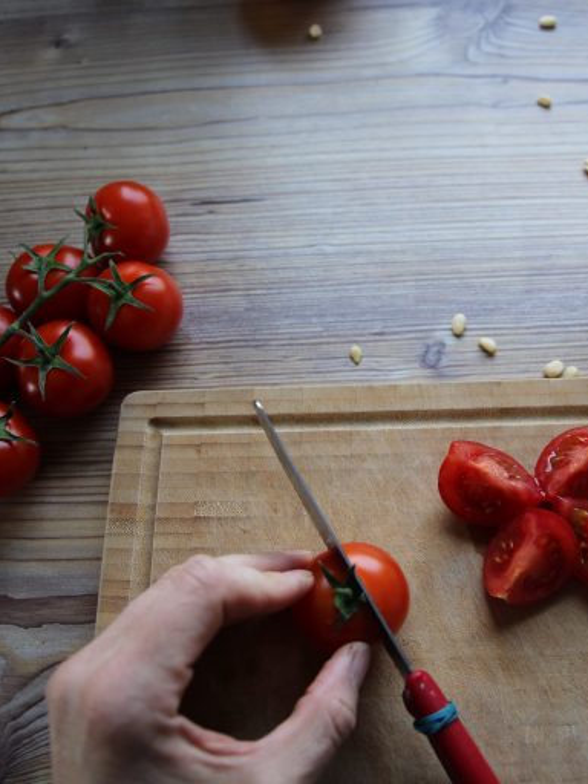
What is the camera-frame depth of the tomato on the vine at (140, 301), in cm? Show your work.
Opposite edges: (86, 307), (183, 307)
Real size across the view ≈ 4.4 cm
Apparent size = 183 - 86 = 97 px
Focal length ≈ 1180 px
Distance = focal length × real size / apparent size = 1180 × 4.4 / 97 = 53.5 cm
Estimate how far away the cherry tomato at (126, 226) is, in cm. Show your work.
Opposite edges: (84, 222), (169, 222)
Real size across the view ≈ 4.0 cm
Apparent size = 169 - 84 = 85 px
Distance = focal length × real size / apparent size = 1180 × 4.0 / 85 = 55.5 cm
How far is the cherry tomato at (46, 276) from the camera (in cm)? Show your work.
Opposite edges: (5, 275), (94, 275)
Real size across the view ≈ 4.1 cm
Apparent size = 94 - 5 = 89 px
Distance = focal length × real size / apparent size = 1180 × 4.1 / 89 = 54.4 cm
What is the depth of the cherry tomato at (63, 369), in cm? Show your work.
Opposite edges: (15, 367), (113, 367)
Real size across the view ≈ 4.4 cm
Apparent size = 113 - 15 = 98 px
Distance = focal length × real size / apparent size = 1180 × 4.4 / 98 = 53.0 cm
